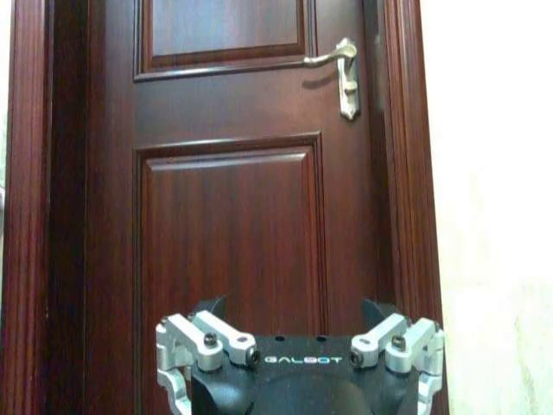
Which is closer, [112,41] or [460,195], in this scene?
[460,195]

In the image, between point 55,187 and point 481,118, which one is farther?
point 55,187

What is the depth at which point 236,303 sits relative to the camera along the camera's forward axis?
0.637 metres

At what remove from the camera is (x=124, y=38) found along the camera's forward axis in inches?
27.55

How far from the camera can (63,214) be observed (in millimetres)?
610

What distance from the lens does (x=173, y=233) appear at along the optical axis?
657mm

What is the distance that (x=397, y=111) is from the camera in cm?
53.5

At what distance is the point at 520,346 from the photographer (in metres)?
0.497

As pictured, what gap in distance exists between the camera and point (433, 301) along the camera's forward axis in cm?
49.6

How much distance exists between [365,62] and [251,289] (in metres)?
0.469

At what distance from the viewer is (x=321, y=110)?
657 mm

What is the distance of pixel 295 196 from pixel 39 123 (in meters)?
0.546

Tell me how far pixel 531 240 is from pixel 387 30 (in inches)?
15.67

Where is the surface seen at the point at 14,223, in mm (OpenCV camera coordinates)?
(-530, 16, 560)

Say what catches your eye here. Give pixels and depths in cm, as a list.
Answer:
- handle (343,73): 65.1 cm

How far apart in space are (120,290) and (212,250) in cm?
22.7

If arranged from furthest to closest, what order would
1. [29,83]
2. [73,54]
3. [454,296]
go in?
[73,54] → [29,83] → [454,296]

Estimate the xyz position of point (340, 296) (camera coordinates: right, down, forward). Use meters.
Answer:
(0.135, 0.139, 0.622)
